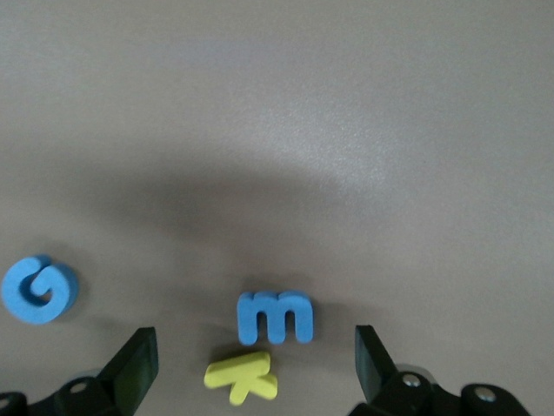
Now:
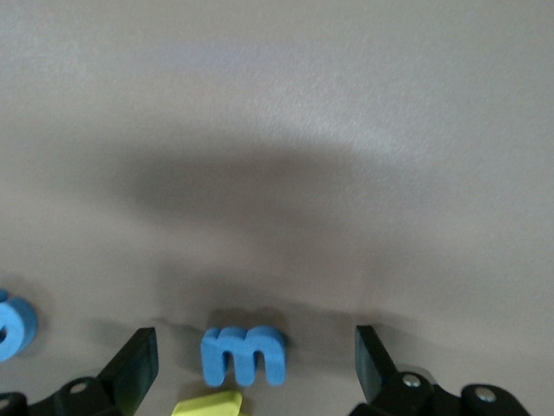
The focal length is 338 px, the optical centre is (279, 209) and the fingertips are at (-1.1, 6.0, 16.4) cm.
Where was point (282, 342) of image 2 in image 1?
[311, 303]
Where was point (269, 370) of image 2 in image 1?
[298, 328]
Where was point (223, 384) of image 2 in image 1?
[257, 342]
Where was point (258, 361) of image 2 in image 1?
[289, 320]
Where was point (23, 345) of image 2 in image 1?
[65, 308]
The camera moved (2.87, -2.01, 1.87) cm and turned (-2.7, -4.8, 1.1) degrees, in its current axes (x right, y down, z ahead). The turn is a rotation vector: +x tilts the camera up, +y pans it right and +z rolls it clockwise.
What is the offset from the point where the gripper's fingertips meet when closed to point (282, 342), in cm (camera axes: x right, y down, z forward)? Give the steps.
Same point in image 1: (311, 303)
Lens distortion: small
With the camera's turn undone = (311, 303) rotated by (2.7, 4.8, -1.1) degrees = (341, 286)
Disparity in x = 341 − 282 = 59 px
Pixels from centre = 341 − 279 = 62 px
Depth = (focal length × move right − pixels from centre × move ahead) ÷ disparity = (338 × 2.87 − 62 × 1.87) ÷ 59 = (970.06 − 115.94) ÷ 59 = 854.12 ÷ 59 = 14.5 cm
Right of the camera = (x − centre x) × depth ÷ focal length = (282 − 279) × 14.5 ÷ 338 = 0.1 cm
Down from the camera = (y − centre y) × depth ÷ focal length = (342 − 209) × 14.5 ÷ 338 = 5.7 cm
From the fingertips = (right, down, depth) − fingertips = (0.1, 5.7, 14.5) − (-1.1, 6.0, 16.4) = (1.2, -0.3, -1.9) cm
Is that point where the fingertips would close? yes
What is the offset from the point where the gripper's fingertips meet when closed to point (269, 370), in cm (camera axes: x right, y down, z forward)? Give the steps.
Same point in image 1: (298, 328)
Lens distortion: small
With the camera's turn undone = (298, 328) rotated by (2.7, 4.8, -1.1) degrees = (328, 311)
Disparity in x = 328 − 269 = 59 px
Pixels from centre = 328 − 279 = 49 px
Depth = (focal length × move right − pixels from centre × move ahead) ÷ disparity = (338 × 2.87 − 49 × 1.87) ÷ 59 = (970.06 − 91.63) ÷ 59 = 878.43 ÷ 59 = 14.9 cm
Right of the camera = (x − centre x) × depth ÷ focal length = (269 − 279) × 14.9 ÷ 338 = -0.4 cm
Down from the camera = (y − centre y) × depth ÷ focal length = (370 − 209) × 14.9 ÷ 338 = 7.1 cm
From the fingertips = (right, down, depth) − fingertips = (-0.4, 7.1, 14.9) − (-1.1, 6.0, 16.4) = (0.7, 1.1, -1.5) cm
Is that point where the fingertips would close? maybe
